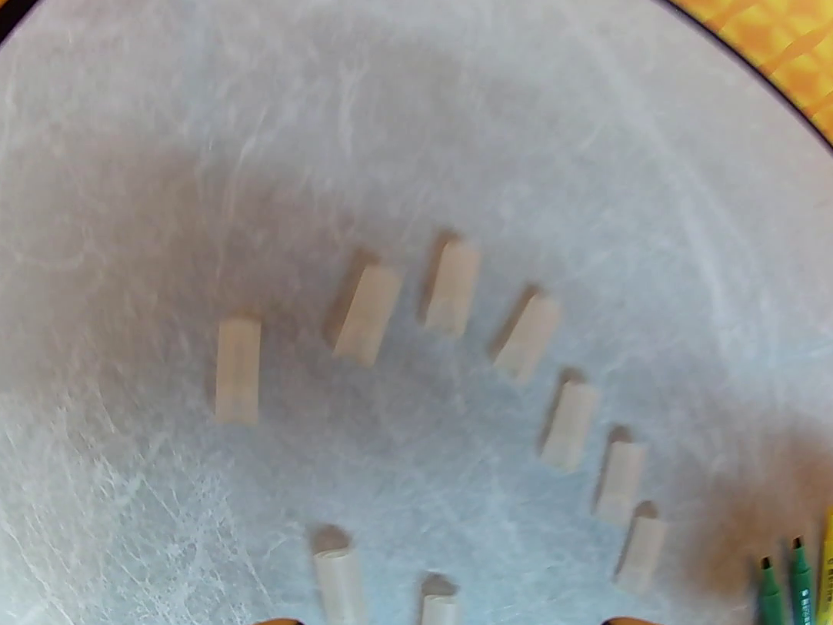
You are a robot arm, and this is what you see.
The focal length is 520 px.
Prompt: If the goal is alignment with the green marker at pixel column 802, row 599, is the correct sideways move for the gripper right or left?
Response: right

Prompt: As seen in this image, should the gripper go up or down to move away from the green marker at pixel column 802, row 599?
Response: up

